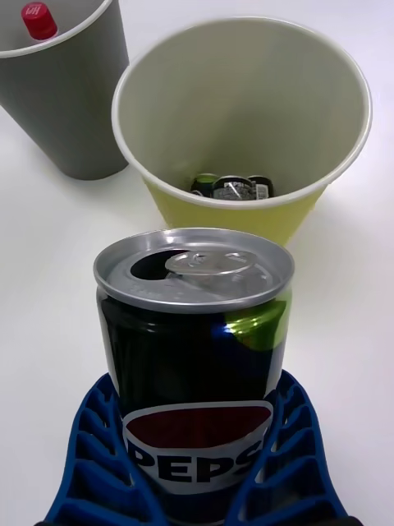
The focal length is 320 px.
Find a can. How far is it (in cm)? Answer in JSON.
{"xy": [227, 186], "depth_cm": 42.3}
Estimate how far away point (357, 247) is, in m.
0.44
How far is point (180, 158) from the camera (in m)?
0.41
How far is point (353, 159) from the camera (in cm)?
22.9
